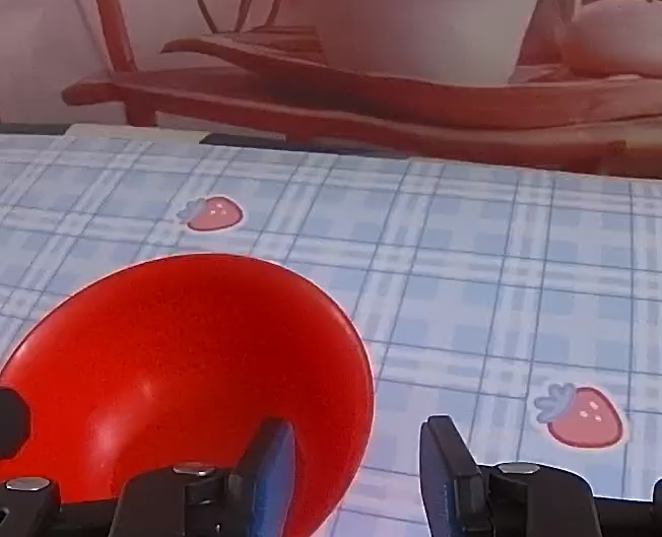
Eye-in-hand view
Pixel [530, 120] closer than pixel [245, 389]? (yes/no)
No.
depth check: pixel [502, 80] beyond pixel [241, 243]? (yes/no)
Yes.
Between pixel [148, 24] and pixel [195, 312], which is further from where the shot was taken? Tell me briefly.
Comparing pixel [148, 24] and pixel [195, 312], the more distant object is pixel [148, 24].
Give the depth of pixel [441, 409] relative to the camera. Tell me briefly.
Pixel [441, 409] appears at a camera distance of 255 mm.
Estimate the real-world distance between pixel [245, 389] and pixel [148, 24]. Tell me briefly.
The actual distance between pixel [245, 389] and pixel [148, 24] is close to 299 mm.
